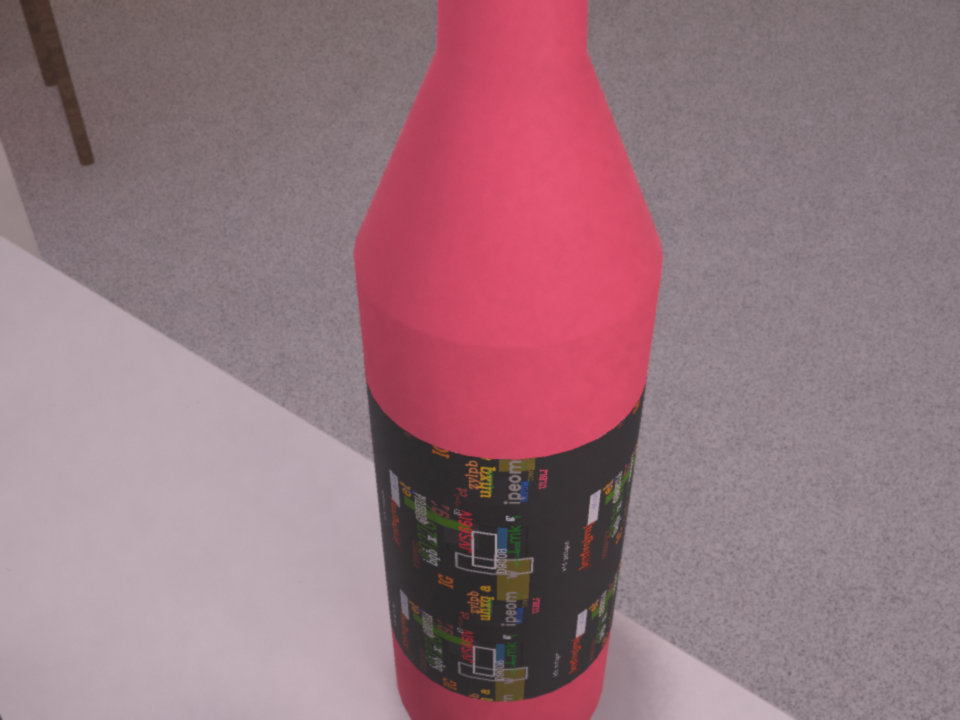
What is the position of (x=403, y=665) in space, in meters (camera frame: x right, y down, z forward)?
(-0.025, 0.101, 0.342)

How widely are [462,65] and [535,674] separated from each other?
18.9cm

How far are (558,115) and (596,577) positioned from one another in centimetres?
14.3

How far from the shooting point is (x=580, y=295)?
0.23m

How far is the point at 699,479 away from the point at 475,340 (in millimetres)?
1221

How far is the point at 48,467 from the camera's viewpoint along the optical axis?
0.45 m

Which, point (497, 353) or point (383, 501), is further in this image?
point (383, 501)

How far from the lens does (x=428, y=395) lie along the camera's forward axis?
0.796ft

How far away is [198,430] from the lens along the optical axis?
0.47m

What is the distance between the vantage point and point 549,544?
0.27m

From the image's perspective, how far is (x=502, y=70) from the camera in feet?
0.68

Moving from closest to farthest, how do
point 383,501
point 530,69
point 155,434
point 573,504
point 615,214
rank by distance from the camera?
point 530,69 → point 615,214 → point 573,504 → point 383,501 → point 155,434

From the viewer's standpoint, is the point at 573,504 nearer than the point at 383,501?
Yes

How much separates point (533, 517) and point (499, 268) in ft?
0.25

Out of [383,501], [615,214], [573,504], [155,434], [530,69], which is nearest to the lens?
[530,69]

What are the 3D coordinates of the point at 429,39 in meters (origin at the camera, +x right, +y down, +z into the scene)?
(-0.120, -0.762, 2.451)

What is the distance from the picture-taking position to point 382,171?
2000mm

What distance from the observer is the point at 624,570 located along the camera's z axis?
1.28 metres

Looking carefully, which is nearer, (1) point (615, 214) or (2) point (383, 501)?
(1) point (615, 214)

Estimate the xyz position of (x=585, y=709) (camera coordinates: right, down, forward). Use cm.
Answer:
(3.6, 11.9, 35.0)

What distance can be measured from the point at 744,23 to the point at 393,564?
2472 millimetres

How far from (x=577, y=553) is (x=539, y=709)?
0.248 ft

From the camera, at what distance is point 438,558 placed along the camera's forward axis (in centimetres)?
28.2
